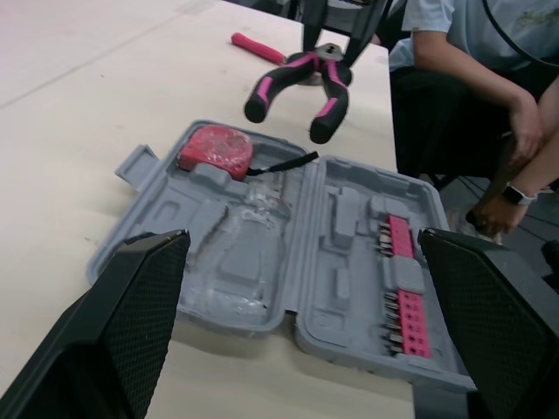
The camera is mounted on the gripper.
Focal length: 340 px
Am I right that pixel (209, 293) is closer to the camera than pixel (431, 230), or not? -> No
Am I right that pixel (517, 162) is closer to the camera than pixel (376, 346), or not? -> No
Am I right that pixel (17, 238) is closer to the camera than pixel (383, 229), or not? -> Yes
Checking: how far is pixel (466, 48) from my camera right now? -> About 82.8 centimeters.
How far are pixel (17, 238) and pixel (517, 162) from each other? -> Looks like 99.4 centimeters.
